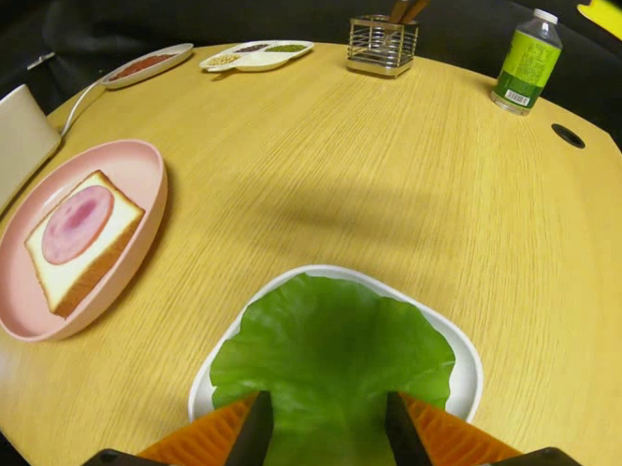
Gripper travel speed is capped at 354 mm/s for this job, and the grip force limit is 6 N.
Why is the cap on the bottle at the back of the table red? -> The cap on that bottle is actually white, not red.
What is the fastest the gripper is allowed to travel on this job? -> The gripper may travel at up to 354 mm/s.
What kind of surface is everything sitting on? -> A light wood-grain table
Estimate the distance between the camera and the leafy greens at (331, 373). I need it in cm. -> 13.9cm
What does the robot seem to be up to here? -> Assembling a sandwich
